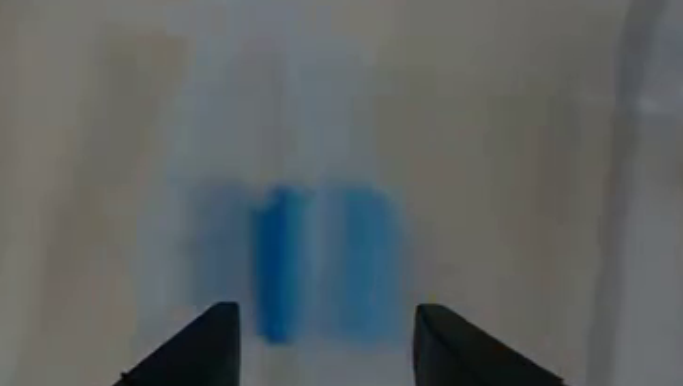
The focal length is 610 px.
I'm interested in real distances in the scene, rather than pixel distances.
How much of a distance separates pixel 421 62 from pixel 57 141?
0.165 m

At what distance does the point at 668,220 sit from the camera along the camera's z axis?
0.828 ft

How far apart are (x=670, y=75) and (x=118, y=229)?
0.771ft

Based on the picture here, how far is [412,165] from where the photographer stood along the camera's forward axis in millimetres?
258

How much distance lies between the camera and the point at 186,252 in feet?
0.829

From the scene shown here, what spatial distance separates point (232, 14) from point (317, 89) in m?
0.052

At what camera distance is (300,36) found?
0.884ft

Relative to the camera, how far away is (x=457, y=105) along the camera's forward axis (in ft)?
0.860

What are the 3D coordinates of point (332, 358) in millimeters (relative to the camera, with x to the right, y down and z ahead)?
(-4, 67, 244)

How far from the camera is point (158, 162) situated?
10.24 inches

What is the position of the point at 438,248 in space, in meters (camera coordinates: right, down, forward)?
(0.038, 0.023, 0.252)

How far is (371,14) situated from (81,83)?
134mm

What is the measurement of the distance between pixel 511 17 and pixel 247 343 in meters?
0.175

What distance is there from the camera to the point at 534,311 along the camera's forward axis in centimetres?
24.7

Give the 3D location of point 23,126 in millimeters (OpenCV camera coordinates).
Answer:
(-147, -31, 264)

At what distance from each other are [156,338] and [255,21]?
0.475ft

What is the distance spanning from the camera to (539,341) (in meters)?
0.244

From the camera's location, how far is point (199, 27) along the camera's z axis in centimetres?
27.1
